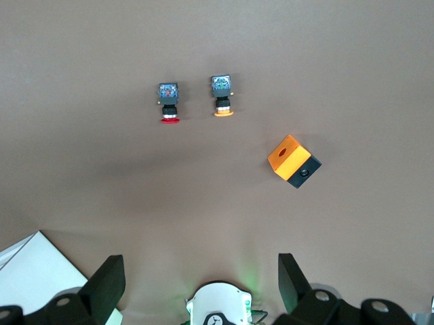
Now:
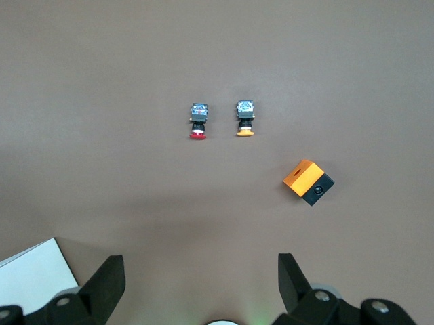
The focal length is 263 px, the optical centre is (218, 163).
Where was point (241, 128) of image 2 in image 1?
[219, 109]
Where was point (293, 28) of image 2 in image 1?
out of view
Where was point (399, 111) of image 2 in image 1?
[398, 72]
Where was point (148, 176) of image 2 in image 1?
[122, 164]
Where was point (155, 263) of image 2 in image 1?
[146, 242]
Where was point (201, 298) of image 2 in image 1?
[194, 266]
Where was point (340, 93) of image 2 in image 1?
[332, 55]
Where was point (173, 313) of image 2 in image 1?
[170, 279]
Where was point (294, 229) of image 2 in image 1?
[280, 202]
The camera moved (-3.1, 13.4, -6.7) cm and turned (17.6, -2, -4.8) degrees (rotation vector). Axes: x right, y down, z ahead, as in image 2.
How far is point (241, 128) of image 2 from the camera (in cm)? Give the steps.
Same point in image 1: (219, 109)
Lens distortion: small
Corrected for the turn = (219, 109) rotated by (-17.6, 2, 4.8) degrees = (229, 191)
Shift in y = 191 - 128 = 63 px
Pixels from centre = 191 - 163 = 28 px
Depth = (focal length · move down - pixels from centre · move ahead) / shift = (263 · 13.4 - 28 · (-6.7)) / 63 = (3524.2 - (-187.6)) / 63 = 3711.8 / 63 = 58.9 cm
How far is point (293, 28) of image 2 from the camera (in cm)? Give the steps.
Same point in image 1: out of view, so can't triangulate
Estimated depth ≈ 58.7 cm
